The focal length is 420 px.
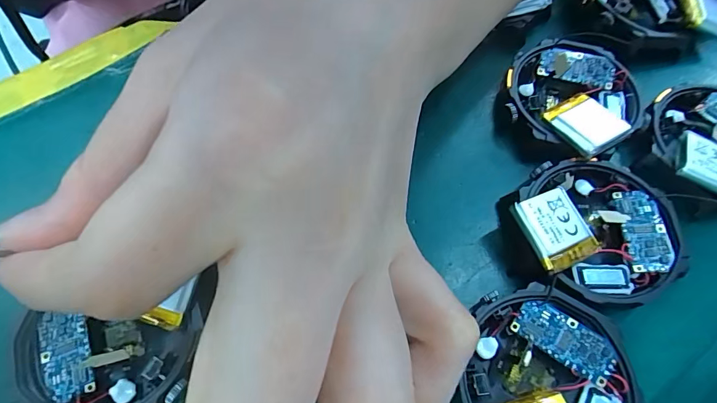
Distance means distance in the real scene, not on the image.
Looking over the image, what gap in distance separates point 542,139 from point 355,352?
0.108 metres

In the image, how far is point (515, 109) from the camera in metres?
0.154

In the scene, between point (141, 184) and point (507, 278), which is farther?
point (507, 278)

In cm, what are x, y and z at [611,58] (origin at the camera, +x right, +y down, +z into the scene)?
(9.8, -5.5, 16.4)

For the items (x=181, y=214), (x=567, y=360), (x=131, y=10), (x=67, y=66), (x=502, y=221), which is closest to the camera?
(x=181, y=214)

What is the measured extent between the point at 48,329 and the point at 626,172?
0.186m

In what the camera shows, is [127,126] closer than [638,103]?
Yes

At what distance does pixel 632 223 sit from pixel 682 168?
0.99 inches

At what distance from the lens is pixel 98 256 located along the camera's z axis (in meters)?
0.072

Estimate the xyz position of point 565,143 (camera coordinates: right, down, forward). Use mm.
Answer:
(70, -20, 144)

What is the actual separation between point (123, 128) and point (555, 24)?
7.24 inches

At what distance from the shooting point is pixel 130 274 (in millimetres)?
71

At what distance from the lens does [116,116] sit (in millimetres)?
95

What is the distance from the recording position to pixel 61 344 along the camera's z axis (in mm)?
117

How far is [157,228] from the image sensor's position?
0.068 meters

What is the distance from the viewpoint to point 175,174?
6.6 cm

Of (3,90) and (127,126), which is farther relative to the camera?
(3,90)

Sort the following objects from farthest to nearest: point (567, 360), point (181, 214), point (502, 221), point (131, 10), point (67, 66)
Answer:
point (131, 10) → point (67, 66) → point (502, 221) → point (567, 360) → point (181, 214)

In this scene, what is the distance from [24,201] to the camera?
0.518ft

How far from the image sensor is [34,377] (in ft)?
0.369

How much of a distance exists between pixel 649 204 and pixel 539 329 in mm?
58

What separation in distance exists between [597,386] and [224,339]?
0.337 feet

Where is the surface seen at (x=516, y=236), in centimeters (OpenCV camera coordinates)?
(5.1, 1.1, 13.6)
